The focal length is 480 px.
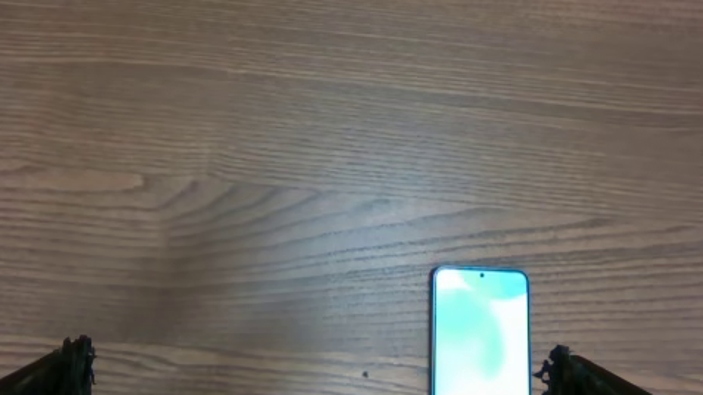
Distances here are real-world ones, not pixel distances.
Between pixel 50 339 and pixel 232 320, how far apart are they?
126 mm

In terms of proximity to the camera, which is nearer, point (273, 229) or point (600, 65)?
point (273, 229)

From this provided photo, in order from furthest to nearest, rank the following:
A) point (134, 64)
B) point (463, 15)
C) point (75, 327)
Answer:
point (463, 15)
point (134, 64)
point (75, 327)

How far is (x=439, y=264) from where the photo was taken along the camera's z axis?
0.373 metres

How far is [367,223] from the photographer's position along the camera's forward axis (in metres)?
0.370

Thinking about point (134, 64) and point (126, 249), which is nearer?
point (126, 249)

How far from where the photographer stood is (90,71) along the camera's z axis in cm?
35.8

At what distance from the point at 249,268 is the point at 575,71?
32.0 cm

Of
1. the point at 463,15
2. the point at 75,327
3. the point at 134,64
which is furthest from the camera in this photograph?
the point at 463,15

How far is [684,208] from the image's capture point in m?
0.414

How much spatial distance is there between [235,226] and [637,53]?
37.7 centimetres

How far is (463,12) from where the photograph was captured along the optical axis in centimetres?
41.5

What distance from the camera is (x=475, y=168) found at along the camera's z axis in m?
0.391

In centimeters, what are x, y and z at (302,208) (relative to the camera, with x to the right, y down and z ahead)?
(-3.8, 0.9, 36.4)

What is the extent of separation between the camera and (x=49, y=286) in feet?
1.069

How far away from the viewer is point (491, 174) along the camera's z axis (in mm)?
393

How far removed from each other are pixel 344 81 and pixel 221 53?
10.0cm

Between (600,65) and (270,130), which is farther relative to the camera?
(600,65)

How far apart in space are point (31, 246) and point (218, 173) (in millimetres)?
143

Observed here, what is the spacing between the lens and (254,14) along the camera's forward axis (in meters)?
0.386

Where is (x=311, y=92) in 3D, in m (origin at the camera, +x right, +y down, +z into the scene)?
(-0.032, -0.084, 0.382)

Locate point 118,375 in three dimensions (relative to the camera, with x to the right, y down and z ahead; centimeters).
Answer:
(-16.3, 12.5, 32.3)

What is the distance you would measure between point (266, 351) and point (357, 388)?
2.83 inches
